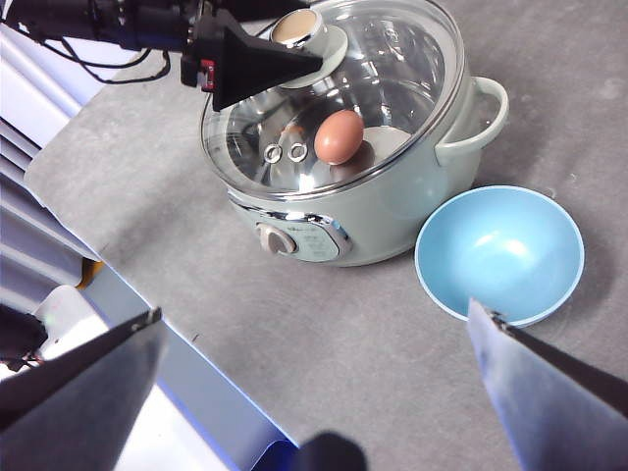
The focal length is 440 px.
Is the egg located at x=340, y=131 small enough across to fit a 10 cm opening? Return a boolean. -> True
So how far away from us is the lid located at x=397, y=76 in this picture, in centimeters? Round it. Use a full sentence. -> The lid located at x=397, y=76 lies at roughly 44 cm from the camera.
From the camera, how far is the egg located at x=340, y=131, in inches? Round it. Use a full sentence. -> In camera coordinates, the egg located at x=340, y=131 has a depth of 16 in.
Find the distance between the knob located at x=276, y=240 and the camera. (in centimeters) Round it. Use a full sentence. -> The camera is separated from the knob located at x=276, y=240 by 38 cm.
